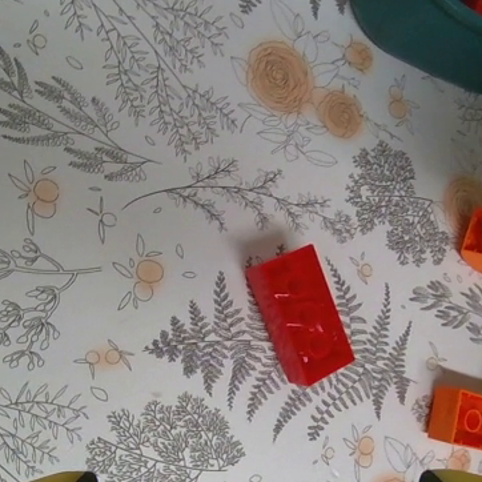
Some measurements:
### If a curtain were drawn across the photo starting from the left edge, would the orange lego at x=465, y=417 be hidden before the centre is?
no

### Suppose a calibration error shifted a marker from the orange lego at x=465, y=417 to the red lego at x=290, y=289. In which direction is the shift, left or right?
left

